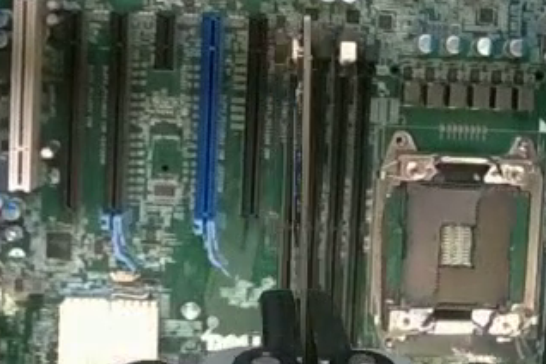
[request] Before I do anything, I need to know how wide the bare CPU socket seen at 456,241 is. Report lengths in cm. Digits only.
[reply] 8
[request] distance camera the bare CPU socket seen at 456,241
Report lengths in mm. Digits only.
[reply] 310
